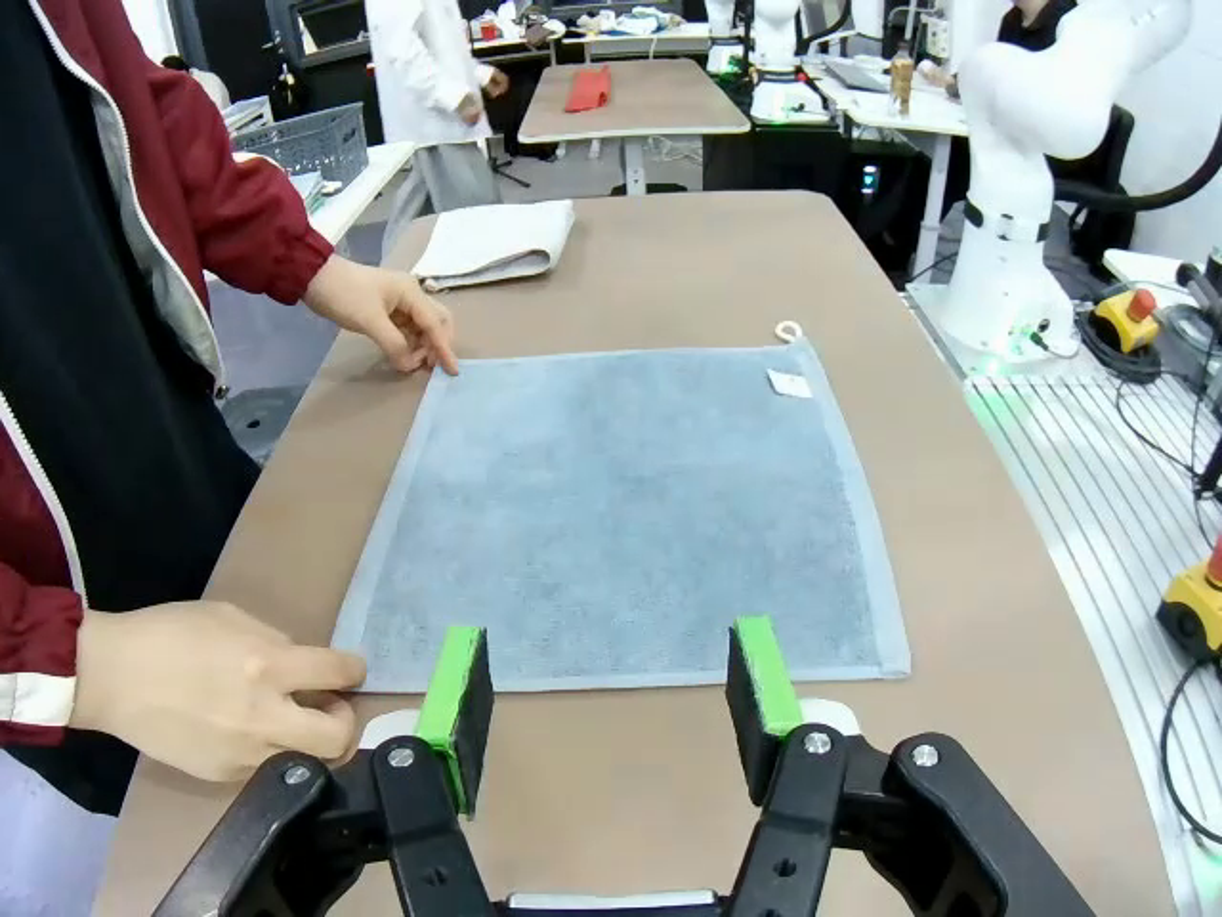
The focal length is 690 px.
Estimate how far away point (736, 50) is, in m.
2.21
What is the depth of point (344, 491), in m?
0.51
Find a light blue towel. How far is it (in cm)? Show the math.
Pixel: (596, 507)
Opposite edges: (372, 527), (874, 508)
Apparent span = √((874 - 372)² + (527 - 508)²) = 502 px
True span ≈ 35.2 cm
Distance = focal length · true span / apparent span = 690 · 35.2 / 502 = 48.4 cm
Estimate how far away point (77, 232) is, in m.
0.32
